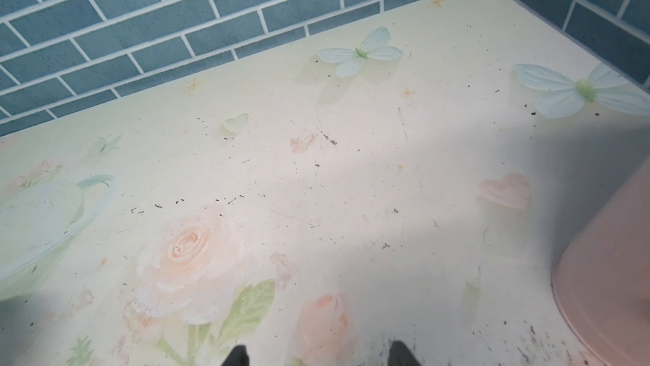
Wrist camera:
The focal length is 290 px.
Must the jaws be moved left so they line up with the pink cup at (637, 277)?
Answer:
Nope
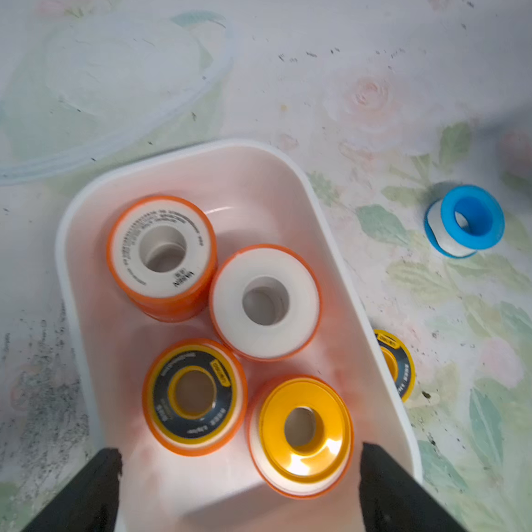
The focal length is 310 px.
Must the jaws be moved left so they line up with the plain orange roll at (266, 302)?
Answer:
Nope
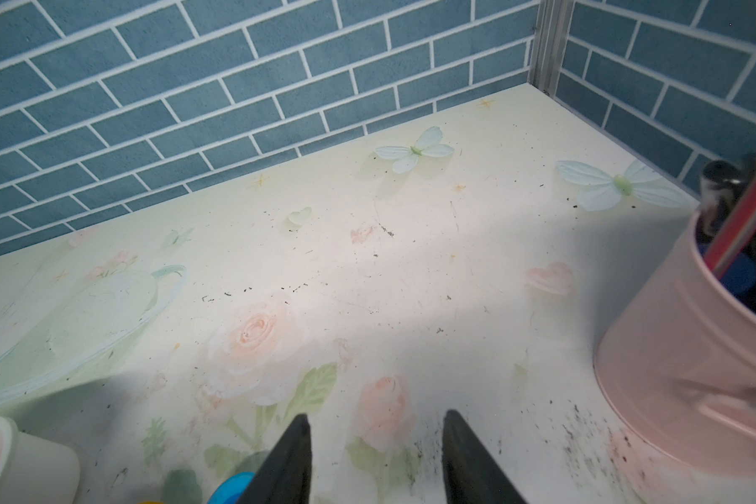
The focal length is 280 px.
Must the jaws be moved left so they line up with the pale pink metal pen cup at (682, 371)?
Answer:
Nope
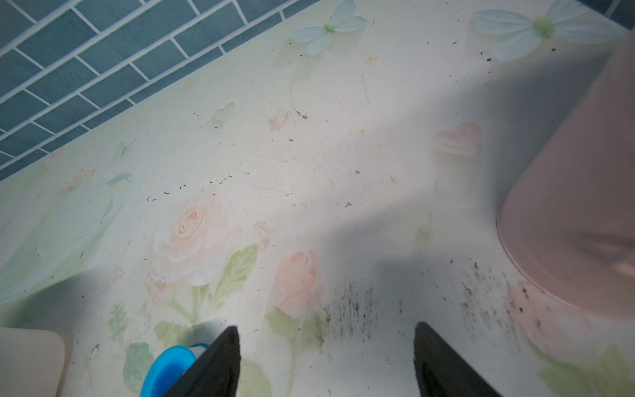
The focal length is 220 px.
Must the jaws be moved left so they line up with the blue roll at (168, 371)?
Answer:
Yep
